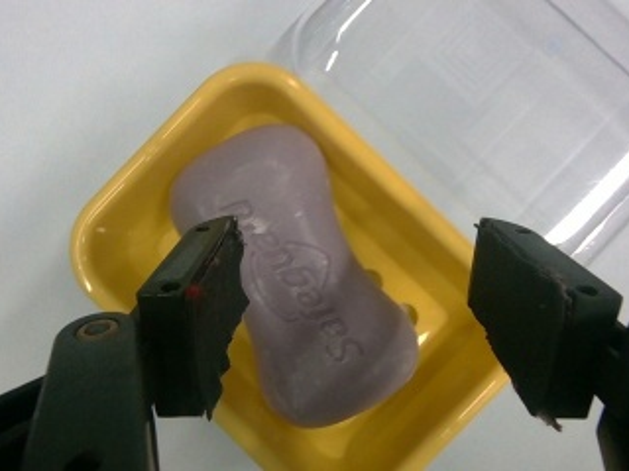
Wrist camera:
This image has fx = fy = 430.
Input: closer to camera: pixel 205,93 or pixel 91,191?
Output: pixel 205,93
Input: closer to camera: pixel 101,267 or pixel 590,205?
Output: pixel 101,267
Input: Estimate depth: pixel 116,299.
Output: It's 13.4 cm away.
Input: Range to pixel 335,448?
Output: Roughly 14.7 cm from the viewpoint.
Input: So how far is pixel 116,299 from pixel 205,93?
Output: Roughly 7.0 cm in a straight line.
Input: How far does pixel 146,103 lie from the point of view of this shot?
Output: It's 16.7 cm away.
